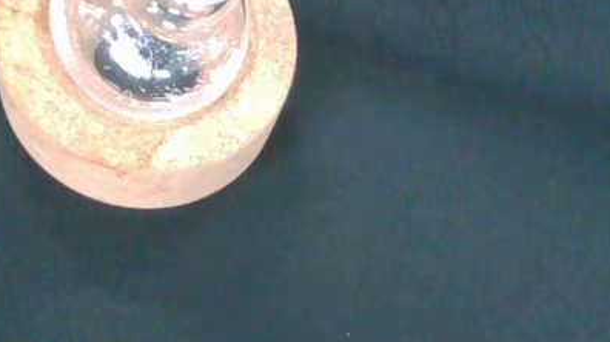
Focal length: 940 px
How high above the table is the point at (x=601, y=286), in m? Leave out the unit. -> 0.00
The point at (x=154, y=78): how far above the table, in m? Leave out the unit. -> 0.03
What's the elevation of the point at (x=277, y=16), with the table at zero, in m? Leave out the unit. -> 0.03
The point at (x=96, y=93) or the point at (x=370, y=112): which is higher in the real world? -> point at (x=96, y=93)
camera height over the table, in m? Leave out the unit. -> 0.25
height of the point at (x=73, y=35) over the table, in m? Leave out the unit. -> 0.03
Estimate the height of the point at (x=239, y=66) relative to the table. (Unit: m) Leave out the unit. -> 0.03
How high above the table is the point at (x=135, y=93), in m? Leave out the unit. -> 0.03
